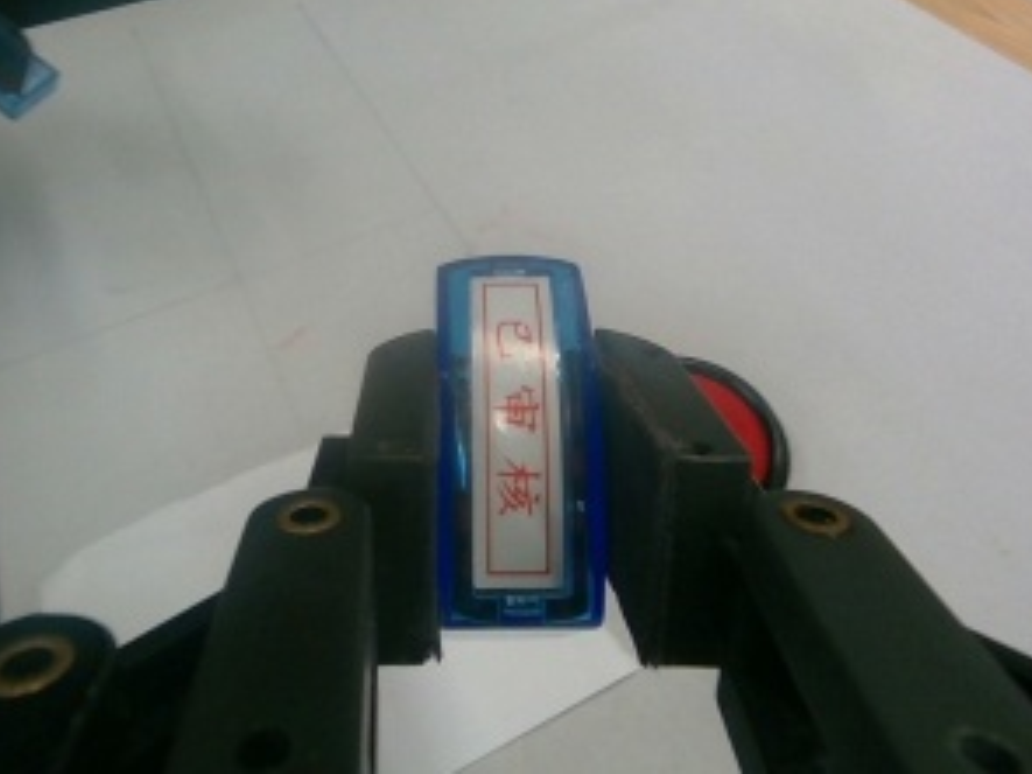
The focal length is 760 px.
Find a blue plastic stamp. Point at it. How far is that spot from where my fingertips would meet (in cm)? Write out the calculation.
Where the fingertips would meet: pixel (506, 397), depth ≈ 11.2 cm
Blue plastic stamp: pixel (516, 365), depth ≈ 9.0 cm
Forward = object depth - fingertip depth = 9.0 - 11.2 = -2.2 cm
Right of the fingertips ≈ -0.1 cm
Down from the fingertips ≈ -0.5 cm
Distance = √(forward² + right² + down²) = √((-2.2)² + (-0.1)² + (-0.5)²) = 2.3 cm
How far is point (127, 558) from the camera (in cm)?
24.4
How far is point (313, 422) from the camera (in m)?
0.274
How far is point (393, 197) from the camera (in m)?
0.342
